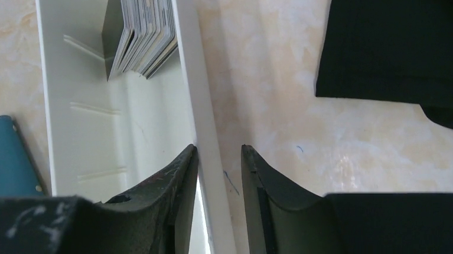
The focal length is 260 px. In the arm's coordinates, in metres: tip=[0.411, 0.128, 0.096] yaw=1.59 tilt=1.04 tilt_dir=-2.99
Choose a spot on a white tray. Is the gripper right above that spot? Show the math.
White tray: pixel (123, 122)
Where the gripper would land: (241, 151)
Gap right in the image ≈ -0.113 m
Gap up in the image ≈ 0.027 m
Image right, in the arm's axes = (cos(yaw), sin(yaw)) = (cos(1.59), sin(1.59)) = (-0.019, 1.000)
Image up, in the arm's axes = (-sin(yaw), cos(yaw)) = (-1.000, -0.019)
Move = gap right · image right + gap up · image up = -0.113 · (-0.019, 1.000) + 0.027 · (-1.000, -0.019) = (-0.025, -0.114) m
Goal = tip + move = (0.411, 0.128) + (-0.025, -0.114) = (0.386, 0.014) m
Distance to move = √((-0.025)² + (-0.114)²) = 0.117 m
Lined up (within 0.02 m)? 0.117 ≥ 0.02, so no
